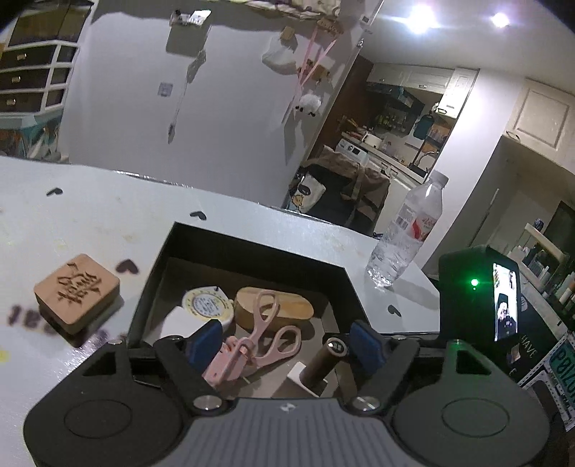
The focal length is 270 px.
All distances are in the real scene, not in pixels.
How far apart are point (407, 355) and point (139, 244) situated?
1.013ft

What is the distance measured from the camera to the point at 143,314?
0.578 feet

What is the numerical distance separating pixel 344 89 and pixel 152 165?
2616 millimetres

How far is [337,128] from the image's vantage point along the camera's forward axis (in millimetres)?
2867

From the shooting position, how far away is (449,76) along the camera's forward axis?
1486mm

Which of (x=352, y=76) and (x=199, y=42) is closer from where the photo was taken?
(x=199, y=42)

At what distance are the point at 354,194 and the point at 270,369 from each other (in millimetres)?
1032

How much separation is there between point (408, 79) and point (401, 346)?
2.820m

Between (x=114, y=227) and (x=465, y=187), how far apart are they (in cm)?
173.8

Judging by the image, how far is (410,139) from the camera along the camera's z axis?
7.825 ft

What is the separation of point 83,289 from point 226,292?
14.9 cm

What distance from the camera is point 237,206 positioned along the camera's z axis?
47.0 cm

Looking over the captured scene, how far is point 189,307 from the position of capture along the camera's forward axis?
8.98 inches

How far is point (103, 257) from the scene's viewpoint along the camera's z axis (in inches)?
9.80

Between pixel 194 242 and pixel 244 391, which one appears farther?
pixel 194 242

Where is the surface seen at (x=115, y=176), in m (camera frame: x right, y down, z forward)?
(-0.305, -0.153, 0.390)

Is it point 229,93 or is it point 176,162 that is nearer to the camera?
point 229,93

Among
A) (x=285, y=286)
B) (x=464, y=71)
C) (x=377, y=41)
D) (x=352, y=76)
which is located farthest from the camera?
(x=352, y=76)

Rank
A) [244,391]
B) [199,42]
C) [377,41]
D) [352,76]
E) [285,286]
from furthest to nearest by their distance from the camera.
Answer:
[352,76] > [377,41] > [199,42] > [285,286] > [244,391]

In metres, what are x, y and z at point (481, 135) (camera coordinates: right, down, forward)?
(1.221, -0.793, 1.215)

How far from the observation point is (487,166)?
3.909ft

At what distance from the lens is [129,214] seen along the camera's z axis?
32.8 centimetres

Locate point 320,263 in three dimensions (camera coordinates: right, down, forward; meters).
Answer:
(0.036, 0.001, 0.292)
